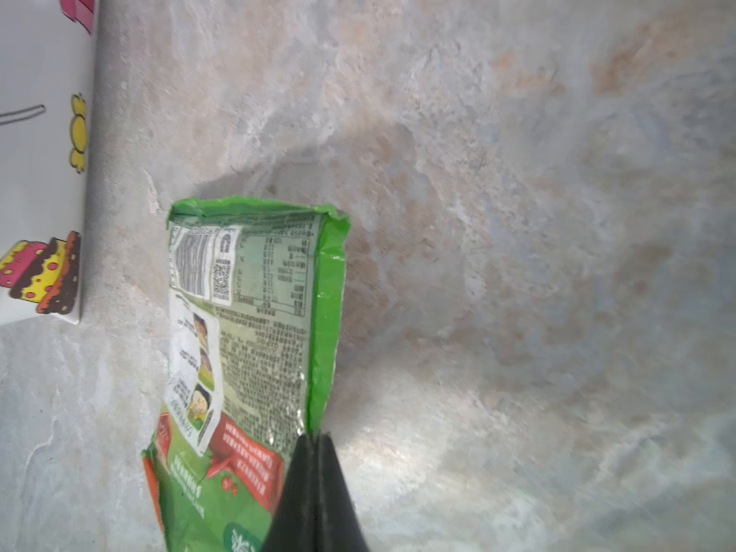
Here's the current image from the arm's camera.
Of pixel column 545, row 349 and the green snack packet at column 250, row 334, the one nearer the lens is the green snack packet at column 250, row 334.
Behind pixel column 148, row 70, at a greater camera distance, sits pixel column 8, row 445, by 45 millimetres.
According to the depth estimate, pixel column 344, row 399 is 143 millimetres from the camera.
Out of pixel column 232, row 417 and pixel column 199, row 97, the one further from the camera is pixel column 199, row 97.
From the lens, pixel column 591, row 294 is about 124 millimetres away.
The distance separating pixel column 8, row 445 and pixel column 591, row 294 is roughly 395 millimetres.
